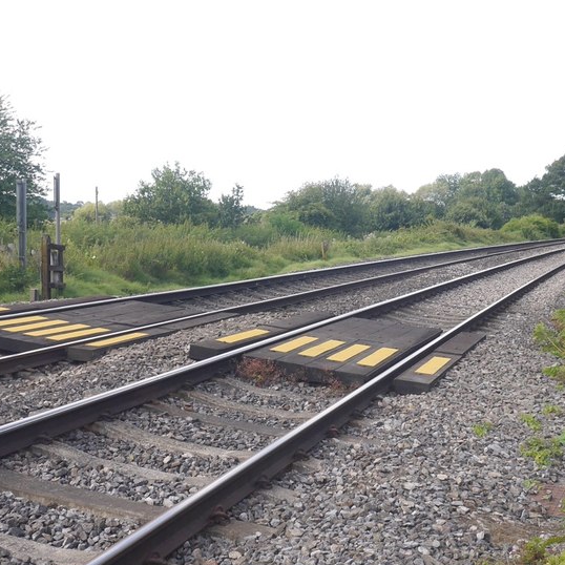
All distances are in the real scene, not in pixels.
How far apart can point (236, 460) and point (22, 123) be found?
26.3 meters

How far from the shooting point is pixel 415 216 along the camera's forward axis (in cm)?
5623

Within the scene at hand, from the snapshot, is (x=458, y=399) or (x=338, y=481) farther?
(x=458, y=399)

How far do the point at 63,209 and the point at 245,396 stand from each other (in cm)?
5144

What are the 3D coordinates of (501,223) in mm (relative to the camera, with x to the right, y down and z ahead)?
(19224, -5169, 69050)

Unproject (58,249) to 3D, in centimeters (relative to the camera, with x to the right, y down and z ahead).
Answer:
(-412, -61, 1388)

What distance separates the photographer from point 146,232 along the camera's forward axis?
2109 cm

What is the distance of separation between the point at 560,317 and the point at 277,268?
11.4 meters

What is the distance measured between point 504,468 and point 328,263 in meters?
19.8

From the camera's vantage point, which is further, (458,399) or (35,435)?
(458,399)

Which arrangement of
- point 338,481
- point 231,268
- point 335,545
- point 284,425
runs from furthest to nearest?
point 231,268 → point 284,425 → point 338,481 → point 335,545

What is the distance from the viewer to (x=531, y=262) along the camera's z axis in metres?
28.2

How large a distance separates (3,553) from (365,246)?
29805 mm

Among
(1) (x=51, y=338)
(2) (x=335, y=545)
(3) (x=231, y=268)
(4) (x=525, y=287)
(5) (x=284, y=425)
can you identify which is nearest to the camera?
(2) (x=335, y=545)

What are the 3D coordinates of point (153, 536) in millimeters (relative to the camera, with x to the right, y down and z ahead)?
(-605, 1195, 3522)

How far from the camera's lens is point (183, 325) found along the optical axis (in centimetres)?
993

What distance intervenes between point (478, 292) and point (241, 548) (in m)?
13.6

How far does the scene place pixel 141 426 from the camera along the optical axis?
5.55 metres

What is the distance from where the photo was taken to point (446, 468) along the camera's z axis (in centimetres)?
493

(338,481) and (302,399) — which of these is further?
(302,399)

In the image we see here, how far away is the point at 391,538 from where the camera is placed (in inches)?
151

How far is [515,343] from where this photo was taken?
9941mm

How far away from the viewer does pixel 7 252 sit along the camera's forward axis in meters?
15.5
